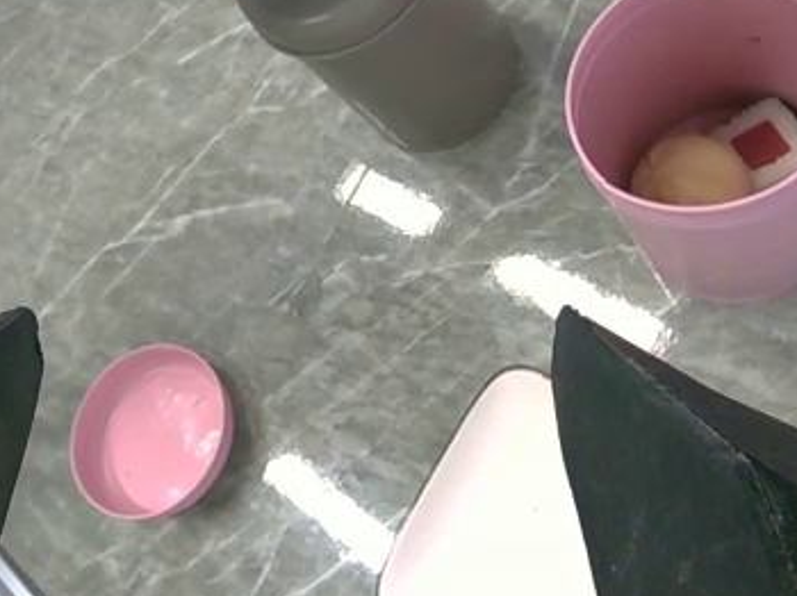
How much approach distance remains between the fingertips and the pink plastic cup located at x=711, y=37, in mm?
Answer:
That'd be 241 mm.
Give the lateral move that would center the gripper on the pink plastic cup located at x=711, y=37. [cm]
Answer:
It's 17.9 cm to the right.
